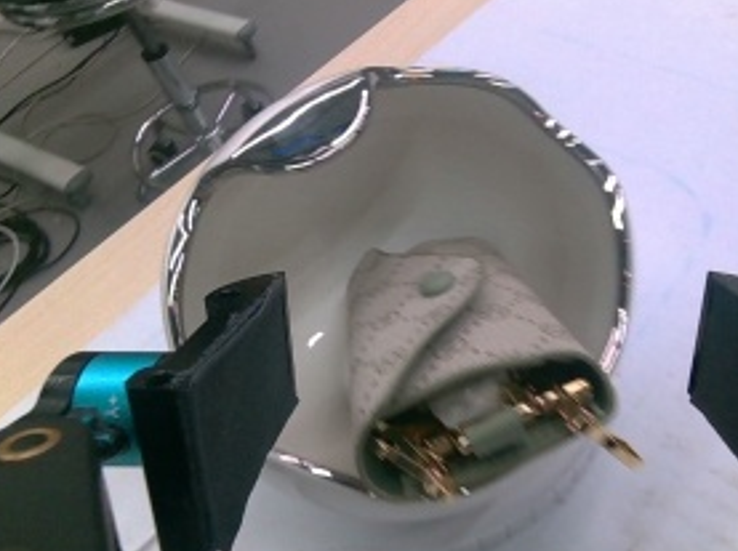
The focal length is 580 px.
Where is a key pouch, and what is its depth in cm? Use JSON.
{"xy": [467, 363], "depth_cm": 13.4}
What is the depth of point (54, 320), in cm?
29.9
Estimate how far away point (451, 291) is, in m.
0.151
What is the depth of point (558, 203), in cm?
18.2
